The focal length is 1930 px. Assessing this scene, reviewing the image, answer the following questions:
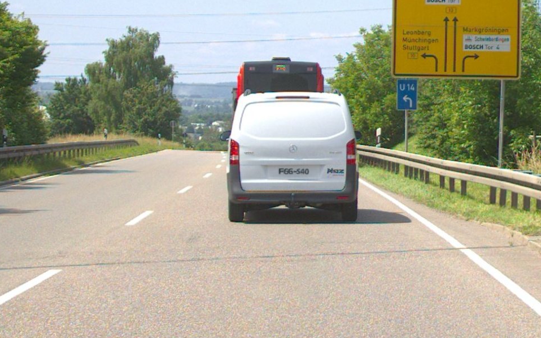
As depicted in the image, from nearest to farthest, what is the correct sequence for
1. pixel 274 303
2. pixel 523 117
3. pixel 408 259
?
pixel 274 303 → pixel 408 259 → pixel 523 117

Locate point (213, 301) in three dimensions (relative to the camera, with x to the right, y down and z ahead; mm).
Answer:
(-462, 1080, 15864)

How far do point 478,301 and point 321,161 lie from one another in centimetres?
1063

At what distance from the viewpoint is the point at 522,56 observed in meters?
56.2

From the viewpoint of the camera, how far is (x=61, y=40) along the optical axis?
260ft

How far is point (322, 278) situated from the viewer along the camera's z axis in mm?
18183

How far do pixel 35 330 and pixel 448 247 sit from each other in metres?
9.28

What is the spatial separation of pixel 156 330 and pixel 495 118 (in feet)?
169

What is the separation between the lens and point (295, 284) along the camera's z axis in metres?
17.5

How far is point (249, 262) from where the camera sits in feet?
66.0

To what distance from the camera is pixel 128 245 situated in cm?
2294

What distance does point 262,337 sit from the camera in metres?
13.3

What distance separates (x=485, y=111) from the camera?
63561mm

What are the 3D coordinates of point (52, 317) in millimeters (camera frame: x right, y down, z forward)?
(-1638, 1107, 14650)

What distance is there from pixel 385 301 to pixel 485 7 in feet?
135

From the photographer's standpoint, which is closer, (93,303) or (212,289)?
(93,303)

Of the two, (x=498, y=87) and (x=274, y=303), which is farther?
(x=498, y=87)

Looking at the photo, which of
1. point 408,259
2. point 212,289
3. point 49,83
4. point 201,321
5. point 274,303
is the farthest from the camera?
point 49,83

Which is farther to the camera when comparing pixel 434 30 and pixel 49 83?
pixel 49 83

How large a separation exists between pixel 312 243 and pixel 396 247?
116cm

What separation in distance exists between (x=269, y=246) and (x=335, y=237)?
153cm

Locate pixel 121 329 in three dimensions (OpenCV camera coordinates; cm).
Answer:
(-106, 113, 1381)

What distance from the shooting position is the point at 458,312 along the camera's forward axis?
15.0 meters
